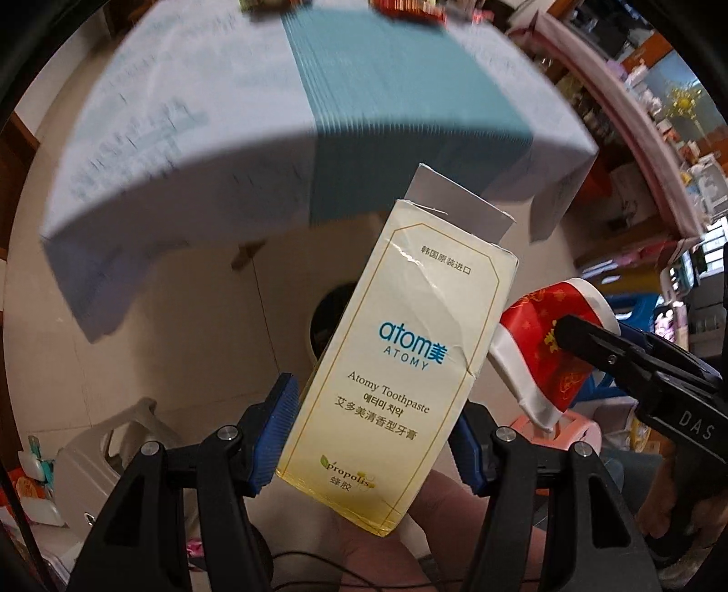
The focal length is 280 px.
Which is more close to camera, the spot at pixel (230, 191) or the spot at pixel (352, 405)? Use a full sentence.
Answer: From the camera's viewpoint, the closer of the spot at pixel (230, 191) and the spot at pixel (352, 405) is the spot at pixel (352, 405).
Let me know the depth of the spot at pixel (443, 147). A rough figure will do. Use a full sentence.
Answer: From the lens, the spot at pixel (443, 147) is about 21 cm away.
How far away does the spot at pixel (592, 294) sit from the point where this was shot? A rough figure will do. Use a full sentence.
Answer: The estimated depth of the spot at pixel (592, 294) from the camera is 11 cm.
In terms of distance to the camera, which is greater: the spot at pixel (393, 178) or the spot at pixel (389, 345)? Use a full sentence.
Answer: As for the spot at pixel (393, 178) and the spot at pixel (389, 345), the farther away is the spot at pixel (393, 178).
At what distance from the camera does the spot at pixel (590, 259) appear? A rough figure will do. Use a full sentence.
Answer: The spot at pixel (590, 259) has a depth from the camera of 100 cm.
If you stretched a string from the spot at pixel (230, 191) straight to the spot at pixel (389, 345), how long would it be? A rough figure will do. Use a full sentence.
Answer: Measured point to point, the spot at pixel (230, 191) and the spot at pixel (389, 345) are 17 cm apart.
